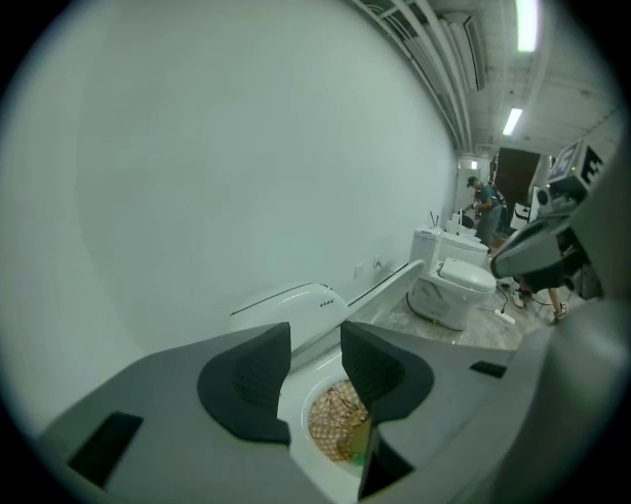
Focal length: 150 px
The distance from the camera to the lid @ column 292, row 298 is 36 centimetres.
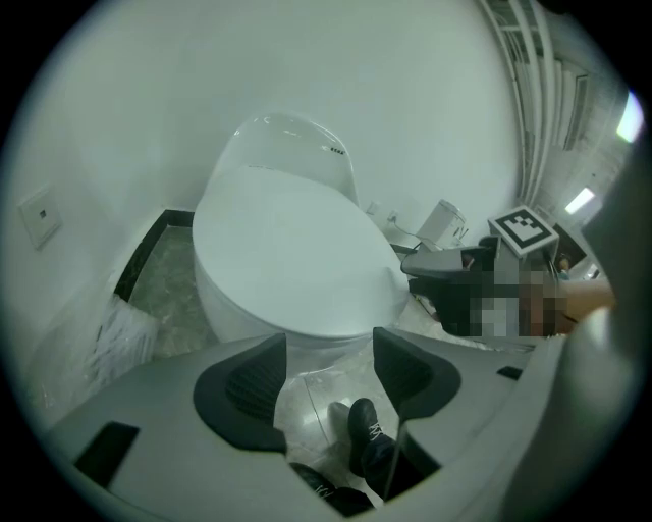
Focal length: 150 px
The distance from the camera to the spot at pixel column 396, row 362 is 6 centimetres.
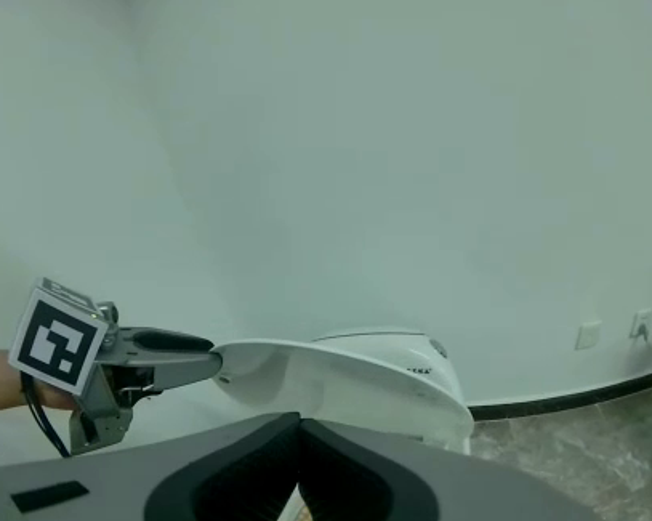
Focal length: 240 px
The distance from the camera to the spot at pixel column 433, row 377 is 37 centimetres.
